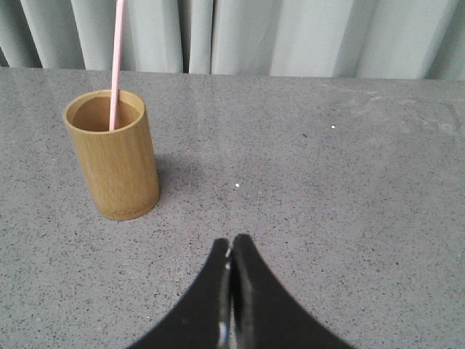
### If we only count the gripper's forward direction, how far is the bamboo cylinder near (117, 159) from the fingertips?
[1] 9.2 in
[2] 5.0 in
1

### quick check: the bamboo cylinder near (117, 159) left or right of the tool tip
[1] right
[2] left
2

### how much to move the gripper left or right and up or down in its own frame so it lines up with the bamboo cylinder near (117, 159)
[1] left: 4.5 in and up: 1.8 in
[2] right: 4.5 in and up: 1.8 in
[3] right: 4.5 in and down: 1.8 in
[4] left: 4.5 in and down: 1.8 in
4

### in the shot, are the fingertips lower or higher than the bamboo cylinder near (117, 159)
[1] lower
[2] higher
1

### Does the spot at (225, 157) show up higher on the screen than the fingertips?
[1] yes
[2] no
1

